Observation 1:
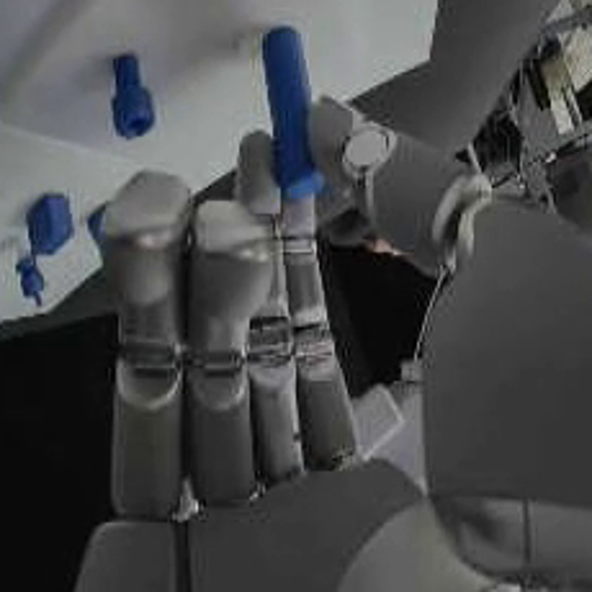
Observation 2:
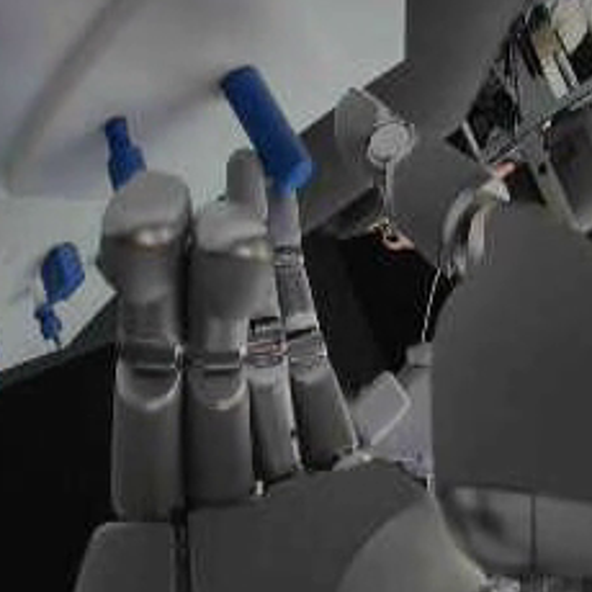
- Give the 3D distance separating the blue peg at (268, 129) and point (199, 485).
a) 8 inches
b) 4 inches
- b
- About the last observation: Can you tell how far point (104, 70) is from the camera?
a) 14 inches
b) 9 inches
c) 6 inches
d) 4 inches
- d
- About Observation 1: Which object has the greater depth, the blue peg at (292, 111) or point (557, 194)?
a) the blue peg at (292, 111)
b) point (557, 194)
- b
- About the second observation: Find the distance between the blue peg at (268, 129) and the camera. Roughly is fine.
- 5 inches
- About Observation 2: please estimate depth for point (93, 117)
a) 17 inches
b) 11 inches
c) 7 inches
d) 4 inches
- d
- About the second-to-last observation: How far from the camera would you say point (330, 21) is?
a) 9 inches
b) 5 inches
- b
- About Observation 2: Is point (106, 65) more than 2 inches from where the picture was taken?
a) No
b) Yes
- b
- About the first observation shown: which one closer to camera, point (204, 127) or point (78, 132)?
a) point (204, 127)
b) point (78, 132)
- b
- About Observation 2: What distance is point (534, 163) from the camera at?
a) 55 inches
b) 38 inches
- b
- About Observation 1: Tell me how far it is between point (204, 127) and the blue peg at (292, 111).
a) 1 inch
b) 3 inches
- b
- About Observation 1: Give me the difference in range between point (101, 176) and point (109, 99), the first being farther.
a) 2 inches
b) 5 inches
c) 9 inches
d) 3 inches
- a
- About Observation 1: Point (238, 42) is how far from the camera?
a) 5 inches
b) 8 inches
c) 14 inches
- a
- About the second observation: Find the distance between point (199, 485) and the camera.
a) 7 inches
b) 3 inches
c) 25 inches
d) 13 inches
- b
